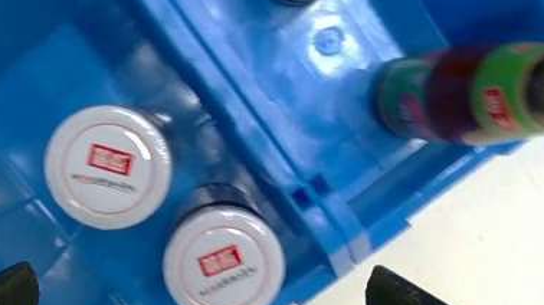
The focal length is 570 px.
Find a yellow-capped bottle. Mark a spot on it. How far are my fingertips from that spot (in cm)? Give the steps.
Where the fingertips would meet: pixel (199, 278), depth ≈ 14.9 cm
Yellow-capped bottle: pixel (502, 92), depth ≈ 22.8 cm
Ahead = object depth − fingertip depth = 22.8 − 14.9 = 7.9 cm
Right of the fingertips ≈ 12.0 cm
Down from the fingertips ≈ -6.7 cm
Distance = √(ahead² + right² + down²) = √(7.9² + 12.0² + (-6.7)²) = 15.9 cm
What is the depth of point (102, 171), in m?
0.275
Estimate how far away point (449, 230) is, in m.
0.392
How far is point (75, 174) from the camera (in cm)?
27.4
